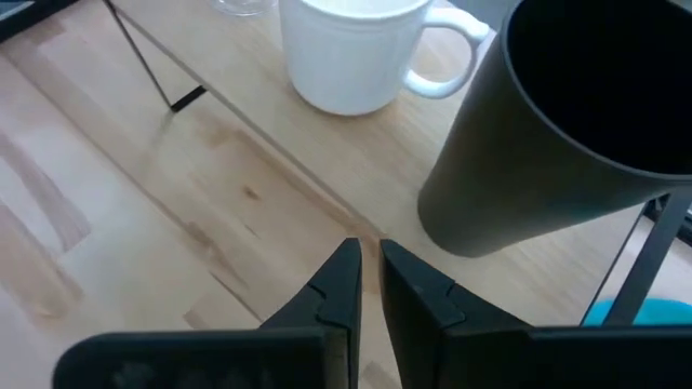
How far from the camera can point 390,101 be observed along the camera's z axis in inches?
9.25

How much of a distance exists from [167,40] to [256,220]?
181mm

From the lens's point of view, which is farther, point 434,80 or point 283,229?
point 283,229

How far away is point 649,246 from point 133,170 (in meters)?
0.438

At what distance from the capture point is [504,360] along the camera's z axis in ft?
0.145

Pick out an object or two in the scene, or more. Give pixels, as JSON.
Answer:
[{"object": "tiny clear glass cup", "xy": [240, 8]}]

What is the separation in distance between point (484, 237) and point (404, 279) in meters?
0.106

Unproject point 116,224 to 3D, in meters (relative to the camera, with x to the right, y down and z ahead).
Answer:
(-0.231, 0.030, 0.354)

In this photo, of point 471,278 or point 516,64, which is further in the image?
point 471,278

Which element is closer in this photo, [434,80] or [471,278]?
[471,278]

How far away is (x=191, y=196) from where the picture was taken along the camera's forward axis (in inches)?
14.59

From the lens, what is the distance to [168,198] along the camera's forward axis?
36.8cm

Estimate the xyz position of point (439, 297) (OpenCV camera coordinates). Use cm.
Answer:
(1.9, 2.0, 7.0)

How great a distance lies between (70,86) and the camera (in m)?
0.412

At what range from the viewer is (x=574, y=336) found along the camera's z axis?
0.119ft

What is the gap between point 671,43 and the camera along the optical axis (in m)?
0.119

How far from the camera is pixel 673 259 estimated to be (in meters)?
0.378

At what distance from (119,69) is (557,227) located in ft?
1.605
